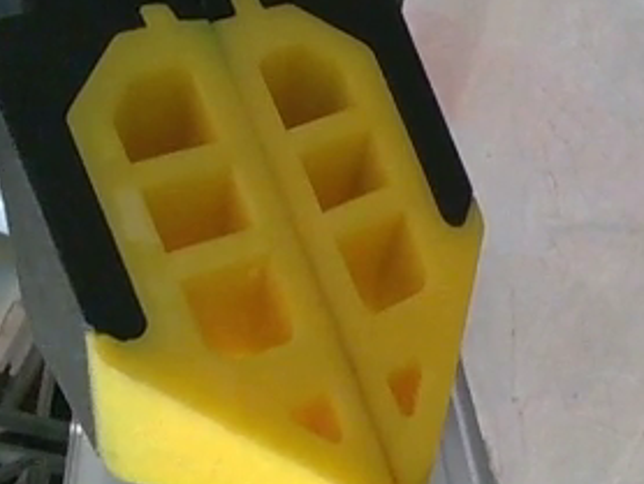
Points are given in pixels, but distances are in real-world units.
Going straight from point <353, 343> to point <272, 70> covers 3.5 centimetres.
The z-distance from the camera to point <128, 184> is 10.2 centimetres.
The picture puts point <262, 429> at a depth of 9.9 centimetres.
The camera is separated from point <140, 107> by 10.8 centimetres.
